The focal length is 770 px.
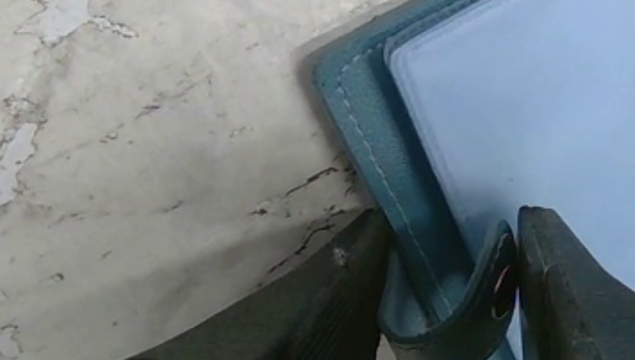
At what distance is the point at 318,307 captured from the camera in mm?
96

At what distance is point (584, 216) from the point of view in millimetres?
158

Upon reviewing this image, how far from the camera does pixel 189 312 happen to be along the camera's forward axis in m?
0.15

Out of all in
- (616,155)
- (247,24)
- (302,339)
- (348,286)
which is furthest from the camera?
(616,155)

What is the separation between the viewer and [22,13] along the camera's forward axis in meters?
0.12

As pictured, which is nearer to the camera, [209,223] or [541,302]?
[541,302]

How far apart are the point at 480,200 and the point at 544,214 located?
0.059 feet

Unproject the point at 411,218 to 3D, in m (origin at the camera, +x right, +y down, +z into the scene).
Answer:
(0.018, 0.007, 0.147)

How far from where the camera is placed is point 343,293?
0.10m

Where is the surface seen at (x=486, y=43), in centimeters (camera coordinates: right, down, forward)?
(3.1, -2.5, 13.9)

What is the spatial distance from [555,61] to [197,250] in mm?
75

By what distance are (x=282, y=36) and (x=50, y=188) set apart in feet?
0.14

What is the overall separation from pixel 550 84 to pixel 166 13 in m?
0.07

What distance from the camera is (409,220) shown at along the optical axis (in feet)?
0.48

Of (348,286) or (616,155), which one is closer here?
(348,286)

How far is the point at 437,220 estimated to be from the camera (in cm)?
14.9

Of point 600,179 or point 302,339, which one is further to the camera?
point 600,179

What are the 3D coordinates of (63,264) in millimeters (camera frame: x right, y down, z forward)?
(-40, 13, 139)

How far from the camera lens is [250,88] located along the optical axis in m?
0.14

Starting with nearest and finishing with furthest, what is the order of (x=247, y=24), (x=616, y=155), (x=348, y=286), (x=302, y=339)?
(x=302, y=339)
(x=348, y=286)
(x=247, y=24)
(x=616, y=155)

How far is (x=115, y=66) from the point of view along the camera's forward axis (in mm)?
131

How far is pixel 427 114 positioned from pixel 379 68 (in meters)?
0.01

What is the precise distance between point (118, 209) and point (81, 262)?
11 mm
